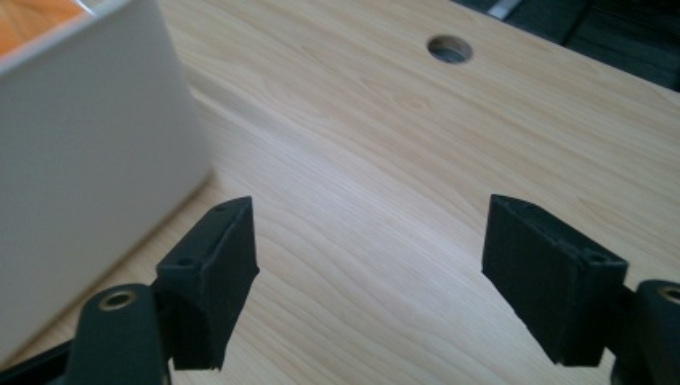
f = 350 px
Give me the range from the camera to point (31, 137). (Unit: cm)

roughly 14.3 centimetres

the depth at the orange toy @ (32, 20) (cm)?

roughly 25.0 centimetres

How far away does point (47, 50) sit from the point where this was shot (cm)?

roughly 13.1 centimetres

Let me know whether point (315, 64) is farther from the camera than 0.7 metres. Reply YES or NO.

NO

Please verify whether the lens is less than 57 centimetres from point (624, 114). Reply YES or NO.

YES

